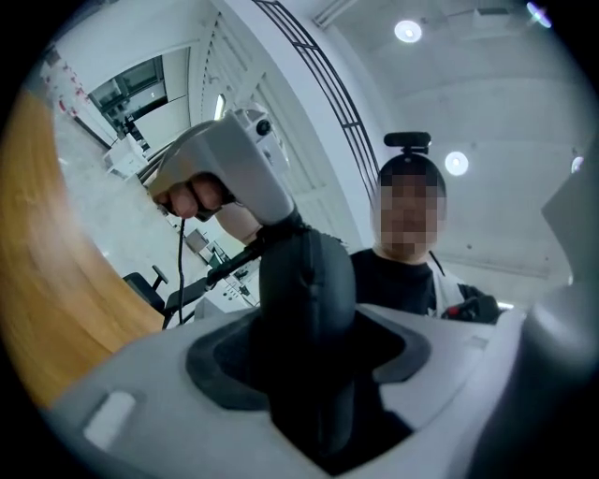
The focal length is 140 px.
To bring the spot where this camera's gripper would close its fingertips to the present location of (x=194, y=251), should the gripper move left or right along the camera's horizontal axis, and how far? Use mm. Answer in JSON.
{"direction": "left", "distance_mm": 2914}

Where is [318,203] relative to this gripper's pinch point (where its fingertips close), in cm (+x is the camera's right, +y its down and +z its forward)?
(18.5, -58.1, 201.1)

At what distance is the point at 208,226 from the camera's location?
3.246 m

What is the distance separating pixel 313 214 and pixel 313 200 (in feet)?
1.044

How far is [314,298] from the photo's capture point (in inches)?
3.07

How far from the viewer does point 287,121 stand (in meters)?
1.470

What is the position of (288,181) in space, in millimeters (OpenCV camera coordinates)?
(-289, -953, 2259)

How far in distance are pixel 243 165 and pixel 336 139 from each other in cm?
171.8

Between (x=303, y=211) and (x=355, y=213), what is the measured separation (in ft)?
3.490

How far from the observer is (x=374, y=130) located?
2015 mm

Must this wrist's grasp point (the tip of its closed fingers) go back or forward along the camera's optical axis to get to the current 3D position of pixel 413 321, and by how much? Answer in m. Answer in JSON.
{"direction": "back", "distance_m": 0.045}

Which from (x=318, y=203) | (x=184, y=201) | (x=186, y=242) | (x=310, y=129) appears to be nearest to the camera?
(x=184, y=201)

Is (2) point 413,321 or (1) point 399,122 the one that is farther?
(1) point 399,122

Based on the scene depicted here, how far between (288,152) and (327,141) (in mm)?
736

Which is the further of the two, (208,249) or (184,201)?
(208,249)

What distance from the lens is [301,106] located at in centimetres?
114.5

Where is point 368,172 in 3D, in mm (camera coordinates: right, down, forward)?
(925, -975, 1902)

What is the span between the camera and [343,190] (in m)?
1.578

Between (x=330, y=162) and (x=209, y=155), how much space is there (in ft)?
5.143

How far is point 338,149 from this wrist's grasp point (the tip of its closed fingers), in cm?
170.6

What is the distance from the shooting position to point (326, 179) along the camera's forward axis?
1.685 metres

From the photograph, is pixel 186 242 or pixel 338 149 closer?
pixel 338 149

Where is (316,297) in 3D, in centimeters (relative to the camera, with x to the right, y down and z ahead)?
(0.6, 3.5, 7.8)

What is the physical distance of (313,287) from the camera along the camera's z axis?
78mm

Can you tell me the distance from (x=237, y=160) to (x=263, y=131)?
0.084 metres

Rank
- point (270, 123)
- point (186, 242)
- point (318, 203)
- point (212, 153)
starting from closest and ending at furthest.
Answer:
1. point (212, 153)
2. point (270, 123)
3. point (318, 203)
4. point (186, 242)

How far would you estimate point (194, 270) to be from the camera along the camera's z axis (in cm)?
294.0
